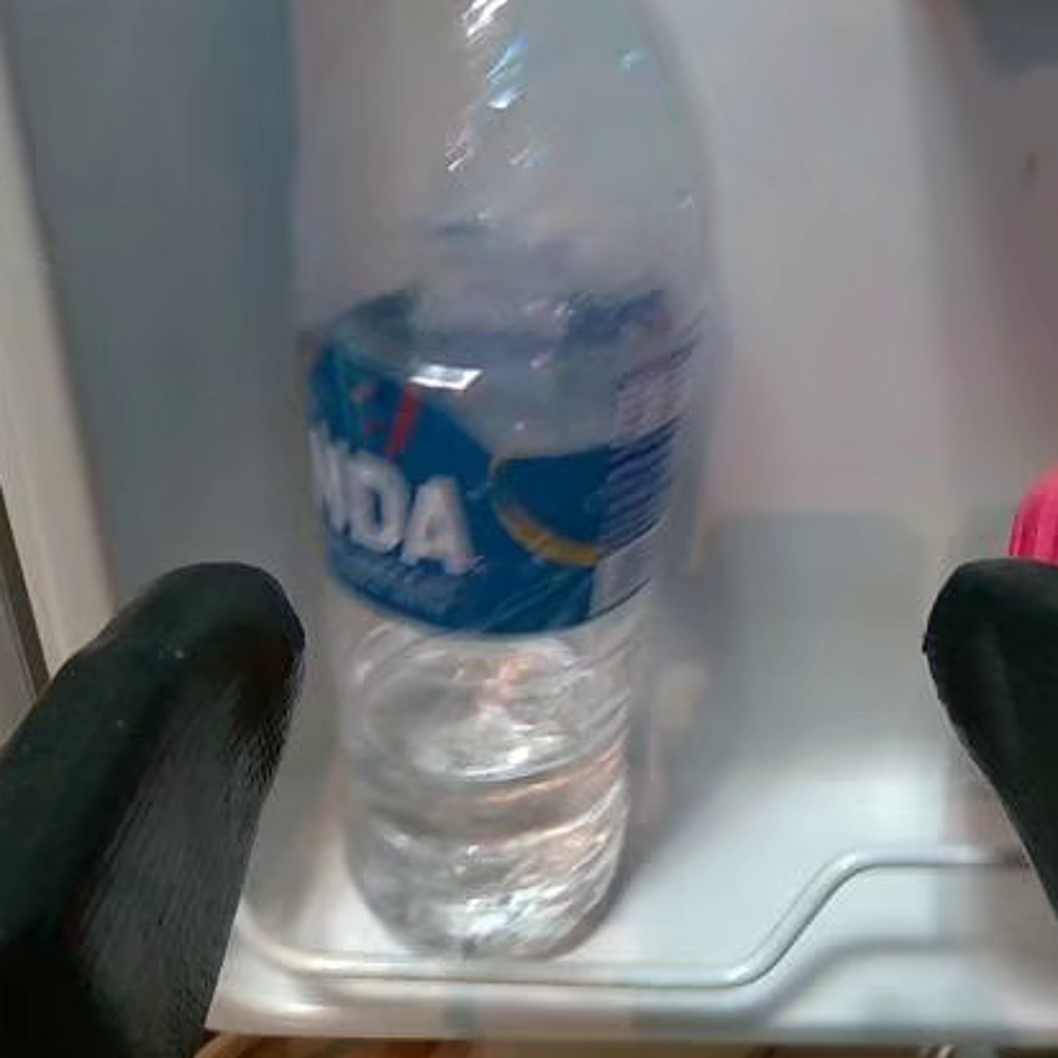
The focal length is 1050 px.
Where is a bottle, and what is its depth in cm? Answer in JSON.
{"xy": [503, 211], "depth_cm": 14.5}
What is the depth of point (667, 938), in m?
0.216
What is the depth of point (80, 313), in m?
0.141
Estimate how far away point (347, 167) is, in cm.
16.2
